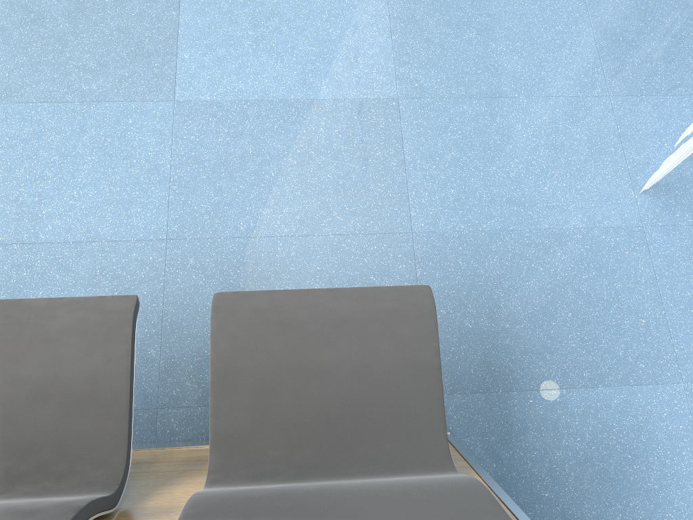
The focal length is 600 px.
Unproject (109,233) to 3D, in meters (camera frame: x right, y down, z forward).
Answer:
(-0.70, -0.08, 1.78)

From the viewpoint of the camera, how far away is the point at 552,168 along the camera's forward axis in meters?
1.95

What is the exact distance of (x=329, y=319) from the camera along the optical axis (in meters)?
1.30

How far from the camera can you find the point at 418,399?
4.17ft

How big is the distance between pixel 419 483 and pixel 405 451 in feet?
0.67

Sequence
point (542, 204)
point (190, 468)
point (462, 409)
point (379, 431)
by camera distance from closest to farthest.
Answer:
point (379, 431) → point (190, 468) → point (462, 409) → point (542, 204)

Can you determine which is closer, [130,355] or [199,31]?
[130,355]

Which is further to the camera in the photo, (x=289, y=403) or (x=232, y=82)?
(x=232, y=82)

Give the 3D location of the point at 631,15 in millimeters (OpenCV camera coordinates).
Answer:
(1051, -899, 2210)

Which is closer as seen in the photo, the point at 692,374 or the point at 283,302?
the point at 283,302

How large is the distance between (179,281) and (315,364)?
646mm

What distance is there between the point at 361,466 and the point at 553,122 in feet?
4.50

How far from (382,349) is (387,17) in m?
1.35

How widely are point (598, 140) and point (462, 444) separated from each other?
111 centimetres

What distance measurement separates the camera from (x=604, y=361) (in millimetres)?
1728

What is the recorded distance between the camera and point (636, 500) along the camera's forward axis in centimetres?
160

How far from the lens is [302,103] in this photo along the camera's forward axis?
199 cm

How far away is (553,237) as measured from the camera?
186cm

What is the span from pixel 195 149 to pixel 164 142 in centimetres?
10

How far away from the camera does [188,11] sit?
2.09m

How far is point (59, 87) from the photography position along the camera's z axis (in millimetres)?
1953

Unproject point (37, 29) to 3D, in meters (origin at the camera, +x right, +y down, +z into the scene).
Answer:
(-1.04, -0.78, 2.03)

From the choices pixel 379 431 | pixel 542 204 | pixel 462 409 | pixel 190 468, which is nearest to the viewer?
pixel 379 431
